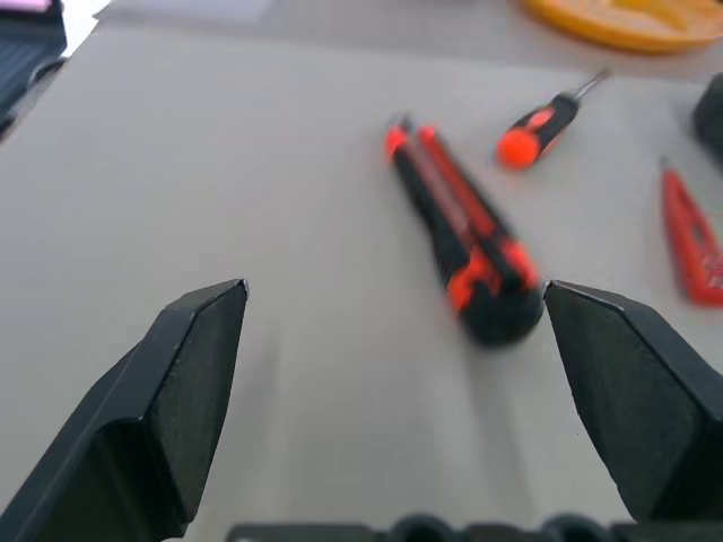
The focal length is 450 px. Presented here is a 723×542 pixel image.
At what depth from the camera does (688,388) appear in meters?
0.061

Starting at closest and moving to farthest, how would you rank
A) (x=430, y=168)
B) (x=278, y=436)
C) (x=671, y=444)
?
(x=671, y=444)
(x=278, y=436)
(x=430, y=168)

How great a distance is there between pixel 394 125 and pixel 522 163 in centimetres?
7.8

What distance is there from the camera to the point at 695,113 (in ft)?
0.920

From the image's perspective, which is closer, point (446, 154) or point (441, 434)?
point (441, 434)

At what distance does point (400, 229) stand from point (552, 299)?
120 mm

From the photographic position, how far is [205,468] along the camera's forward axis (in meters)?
0.076

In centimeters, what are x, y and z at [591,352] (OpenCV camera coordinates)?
(4.4, 1.5, 8.6)

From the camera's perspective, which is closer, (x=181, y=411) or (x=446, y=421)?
(x=181, y=411)

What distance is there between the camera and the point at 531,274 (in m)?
0.179

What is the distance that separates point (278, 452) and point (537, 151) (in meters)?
0.199

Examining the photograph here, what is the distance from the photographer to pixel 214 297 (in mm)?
86

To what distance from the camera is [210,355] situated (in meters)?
0.080

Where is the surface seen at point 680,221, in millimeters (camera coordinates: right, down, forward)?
(163, -26, 226)

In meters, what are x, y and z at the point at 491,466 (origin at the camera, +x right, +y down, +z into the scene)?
(0.044, 0.065, 0.150)

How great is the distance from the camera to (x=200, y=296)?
8.7 cm

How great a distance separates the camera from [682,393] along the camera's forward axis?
61 mm

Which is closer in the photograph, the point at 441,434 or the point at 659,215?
the point at 441,434

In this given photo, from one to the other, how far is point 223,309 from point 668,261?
0.733ft

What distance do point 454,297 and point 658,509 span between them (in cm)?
11.6

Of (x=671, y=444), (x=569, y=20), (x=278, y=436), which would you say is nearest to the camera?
(x=671, y=444)

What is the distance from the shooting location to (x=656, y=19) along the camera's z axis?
1.368 ft

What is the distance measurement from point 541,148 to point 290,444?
19.9 centimetres
